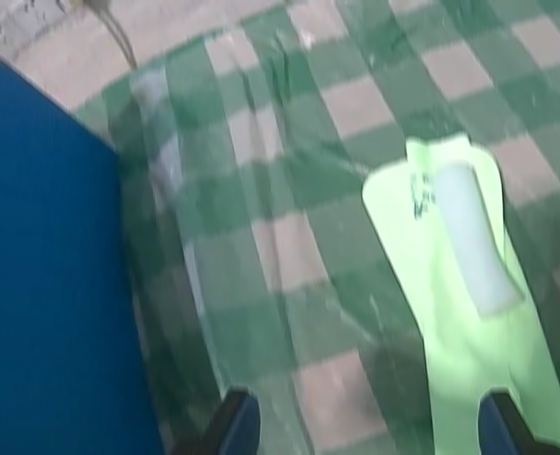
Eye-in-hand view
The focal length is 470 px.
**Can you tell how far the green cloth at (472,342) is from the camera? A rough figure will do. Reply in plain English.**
The distance from the camera to the green cloth at (472,342) is 0.17 meters.

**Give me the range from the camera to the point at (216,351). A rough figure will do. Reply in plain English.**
The camera is separated from the point at (216,351) by 0.19 meters.

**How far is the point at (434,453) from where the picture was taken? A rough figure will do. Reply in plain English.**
The depth at the point at (434,453) is 0.16 meters.

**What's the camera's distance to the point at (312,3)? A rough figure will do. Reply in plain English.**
In this image, the depth of the point at (312,3) is roughly 0.27 meters.

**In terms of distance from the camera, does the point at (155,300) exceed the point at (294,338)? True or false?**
True.

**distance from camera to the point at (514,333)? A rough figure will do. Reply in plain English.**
The camera sees the point at (514,333) at a depth of 0.17 meters.

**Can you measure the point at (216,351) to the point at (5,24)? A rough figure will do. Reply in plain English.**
The straight-line distance between the point at (216,351) and the point at (5,24) is 0.81 meters.

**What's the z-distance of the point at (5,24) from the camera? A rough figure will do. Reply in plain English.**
The depth at the point at (5,24) is 0.68 meters.

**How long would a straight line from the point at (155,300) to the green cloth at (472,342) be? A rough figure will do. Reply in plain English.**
The point at (155,300) and the green cloth at (472,342) sit about 0.15 meters from each other.

